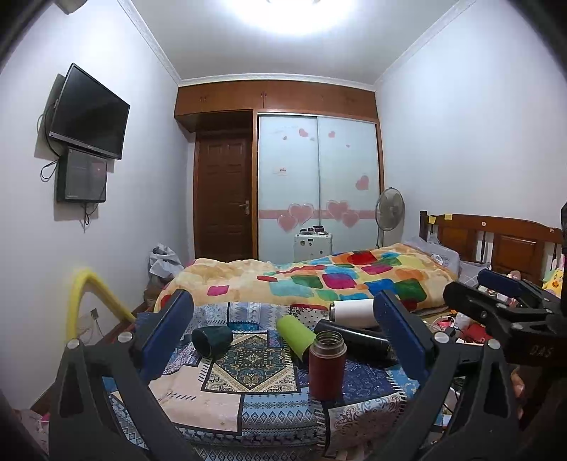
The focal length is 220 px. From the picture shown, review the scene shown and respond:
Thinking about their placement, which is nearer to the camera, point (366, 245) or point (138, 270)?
point (138, 270)

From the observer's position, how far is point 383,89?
81.58 inches

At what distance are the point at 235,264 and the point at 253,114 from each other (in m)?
1.877

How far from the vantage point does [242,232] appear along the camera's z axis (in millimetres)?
2961

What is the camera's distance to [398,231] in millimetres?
2136

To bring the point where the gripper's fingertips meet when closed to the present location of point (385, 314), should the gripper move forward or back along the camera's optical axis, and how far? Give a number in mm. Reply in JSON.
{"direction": "back", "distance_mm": 28}

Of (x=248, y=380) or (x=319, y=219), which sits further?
(x=319, y=219)

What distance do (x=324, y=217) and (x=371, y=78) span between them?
1.901 m

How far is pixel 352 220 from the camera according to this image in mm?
2441

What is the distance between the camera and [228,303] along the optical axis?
749 mm

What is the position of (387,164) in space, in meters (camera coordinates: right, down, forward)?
(1.224, -0.755, 2.306)

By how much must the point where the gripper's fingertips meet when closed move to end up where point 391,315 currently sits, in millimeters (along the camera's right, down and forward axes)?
(55, 10, -34)

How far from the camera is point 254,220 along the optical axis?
2349 millimetres

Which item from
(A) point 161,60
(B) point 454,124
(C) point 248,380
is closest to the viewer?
(C) point 248,380

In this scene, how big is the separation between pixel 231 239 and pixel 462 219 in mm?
2691

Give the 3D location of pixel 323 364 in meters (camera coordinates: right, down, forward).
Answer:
(0.059, 0.204, 0.278)

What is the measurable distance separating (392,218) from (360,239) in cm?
58.5

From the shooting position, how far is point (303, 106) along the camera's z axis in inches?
89.71

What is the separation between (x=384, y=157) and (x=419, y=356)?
2.722 m

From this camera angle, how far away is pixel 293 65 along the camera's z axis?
6.558 feet

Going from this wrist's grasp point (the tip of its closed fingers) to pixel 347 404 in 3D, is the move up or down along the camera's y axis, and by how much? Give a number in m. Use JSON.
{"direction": "down", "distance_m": 0.261}

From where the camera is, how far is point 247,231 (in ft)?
9.716

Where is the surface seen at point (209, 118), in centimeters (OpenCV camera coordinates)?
(-93.5, -138.4, 238.2)

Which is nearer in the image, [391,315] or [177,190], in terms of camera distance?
[391,315]

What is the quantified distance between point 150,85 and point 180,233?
6.121 ft

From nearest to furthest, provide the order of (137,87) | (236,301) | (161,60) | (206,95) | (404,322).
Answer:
(404,322) → (236,301) → (137,87) → (161,60) → (206,95)

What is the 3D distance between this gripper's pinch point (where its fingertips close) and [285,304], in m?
0.691
